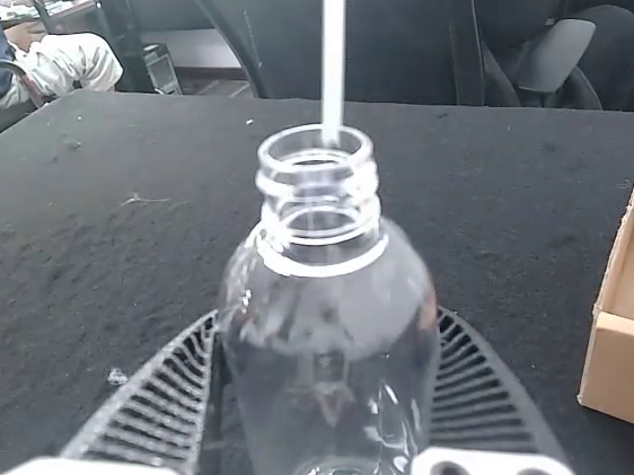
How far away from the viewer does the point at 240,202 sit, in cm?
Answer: about 37.4 cm
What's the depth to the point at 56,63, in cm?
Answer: about 145.9 cm
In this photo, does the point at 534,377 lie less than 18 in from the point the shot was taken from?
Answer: yes
